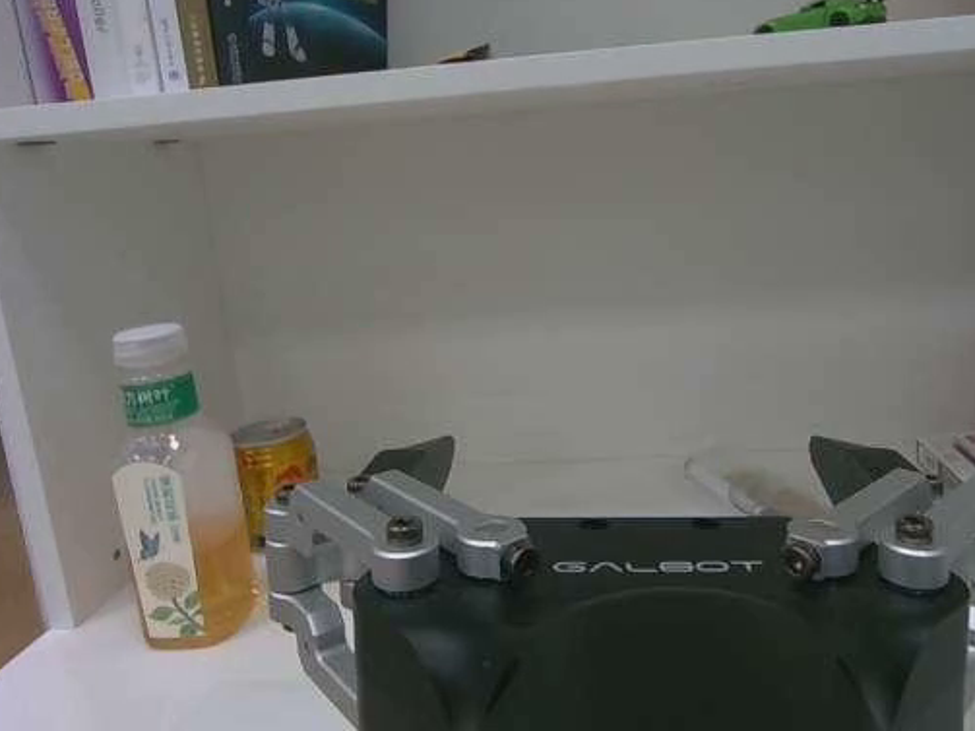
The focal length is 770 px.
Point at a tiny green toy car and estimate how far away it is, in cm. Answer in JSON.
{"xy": [824, 10], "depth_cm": 45.5}
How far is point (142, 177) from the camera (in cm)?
61.3
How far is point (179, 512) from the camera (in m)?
0.46
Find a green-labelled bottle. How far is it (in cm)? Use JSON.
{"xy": [165, 479], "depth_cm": 45.9}
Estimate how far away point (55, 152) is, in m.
0.52
